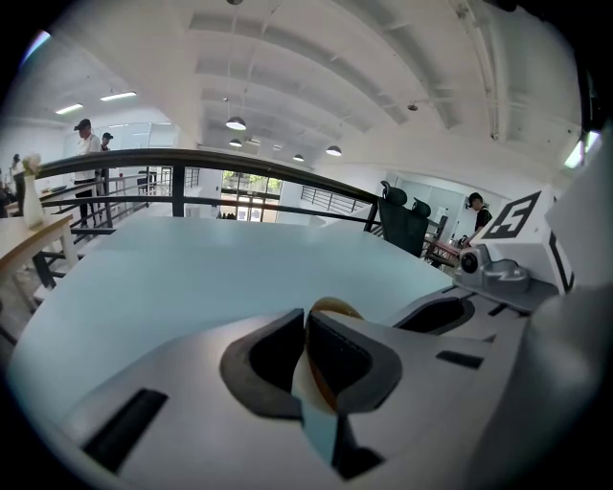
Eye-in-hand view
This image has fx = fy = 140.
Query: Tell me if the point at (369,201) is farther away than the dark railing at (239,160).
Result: Yes.
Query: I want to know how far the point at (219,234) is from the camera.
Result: 37.7 cm.
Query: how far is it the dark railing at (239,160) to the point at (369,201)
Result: 88.9 cm.
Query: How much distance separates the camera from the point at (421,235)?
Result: 117.0 cm.
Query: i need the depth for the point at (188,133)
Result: 311.6 cm.
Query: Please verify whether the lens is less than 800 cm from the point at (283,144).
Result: Yes.
